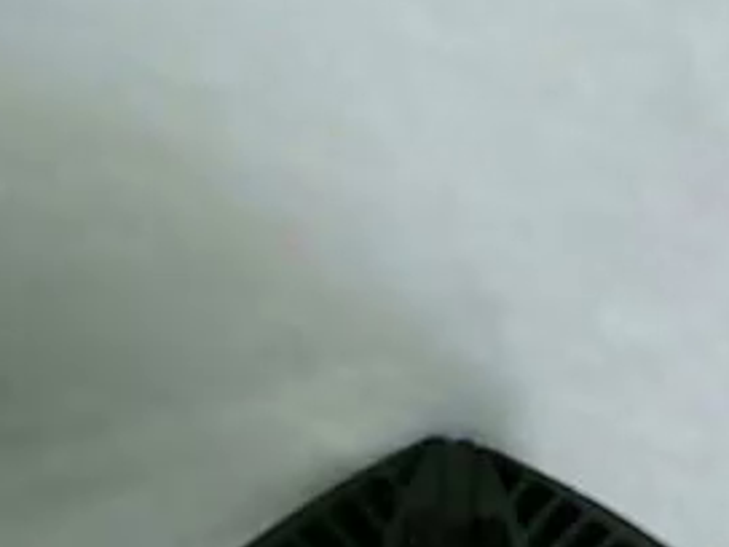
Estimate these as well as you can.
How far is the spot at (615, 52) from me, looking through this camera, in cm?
11.9 cm
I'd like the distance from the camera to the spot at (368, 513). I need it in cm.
11.6 cm
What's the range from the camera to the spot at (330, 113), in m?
0.123 m
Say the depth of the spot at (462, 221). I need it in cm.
12.7 cm
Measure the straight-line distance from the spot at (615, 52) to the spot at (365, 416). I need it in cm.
4.9 cm
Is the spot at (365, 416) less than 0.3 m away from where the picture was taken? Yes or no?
yes
